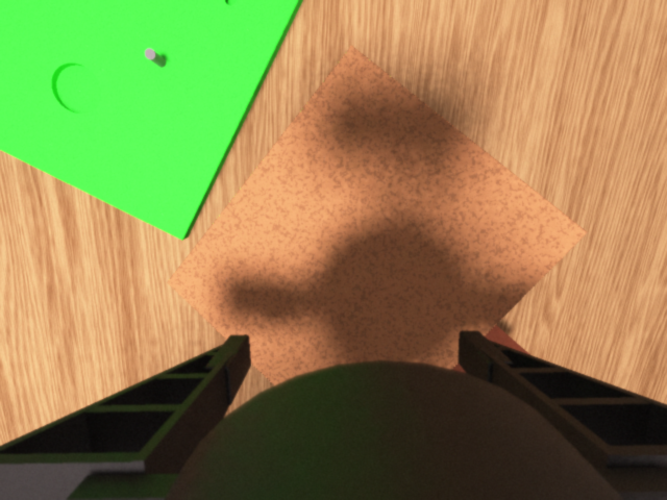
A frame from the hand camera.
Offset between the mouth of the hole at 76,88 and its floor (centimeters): 0.4
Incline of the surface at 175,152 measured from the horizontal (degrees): 0
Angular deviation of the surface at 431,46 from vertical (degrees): 90
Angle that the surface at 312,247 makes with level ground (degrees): 18
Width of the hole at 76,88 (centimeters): 2.5
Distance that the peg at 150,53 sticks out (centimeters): 1.2
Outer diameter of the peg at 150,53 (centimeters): 0.5
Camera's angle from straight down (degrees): 14
